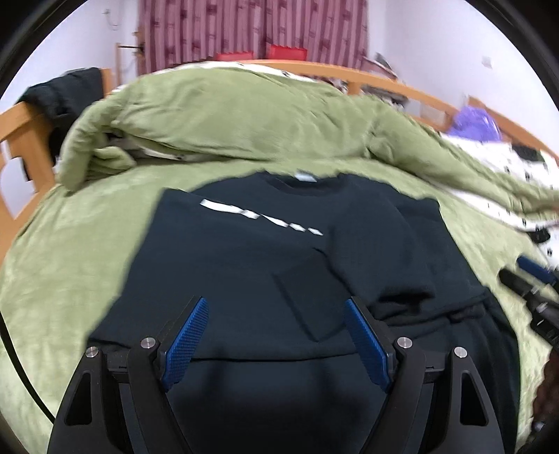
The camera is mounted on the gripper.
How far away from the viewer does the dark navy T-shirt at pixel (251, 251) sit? ~10.0 in
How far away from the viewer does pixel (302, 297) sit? ~8.5 in
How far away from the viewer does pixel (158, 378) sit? ~2.2 in
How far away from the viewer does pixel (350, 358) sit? ~6.9 in
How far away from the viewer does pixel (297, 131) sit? ~18.9 in
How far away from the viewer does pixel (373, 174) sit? ~17.6 in
